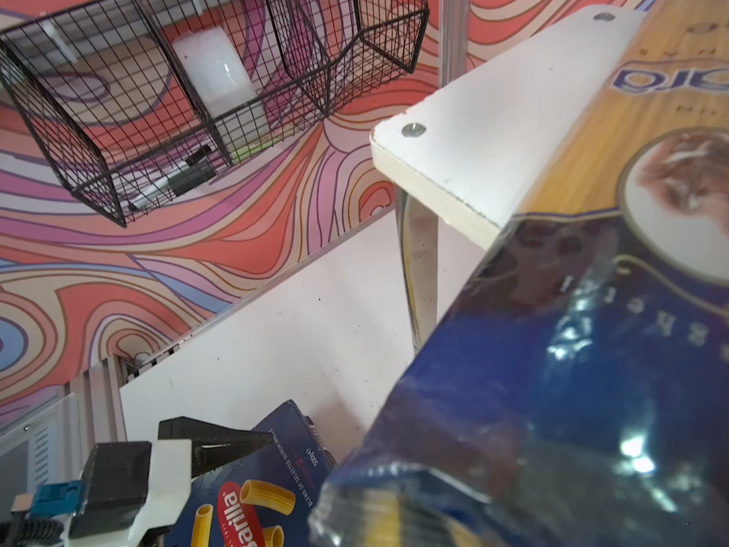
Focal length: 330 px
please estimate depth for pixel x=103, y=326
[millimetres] It's 529 mm away.
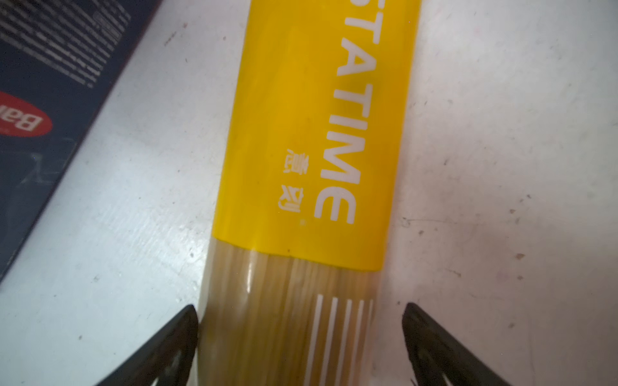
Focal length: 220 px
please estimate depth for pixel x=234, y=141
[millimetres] It's 94 mm away.
